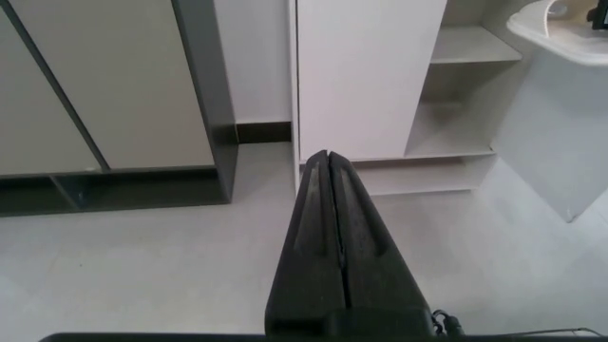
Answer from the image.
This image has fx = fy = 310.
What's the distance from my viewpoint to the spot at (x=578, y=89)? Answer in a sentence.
That's 20.3 in.
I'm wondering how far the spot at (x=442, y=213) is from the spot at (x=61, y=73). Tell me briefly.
About 33.3 in, straight-line.
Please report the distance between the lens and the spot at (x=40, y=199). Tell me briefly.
Estimated at 30.4 in.
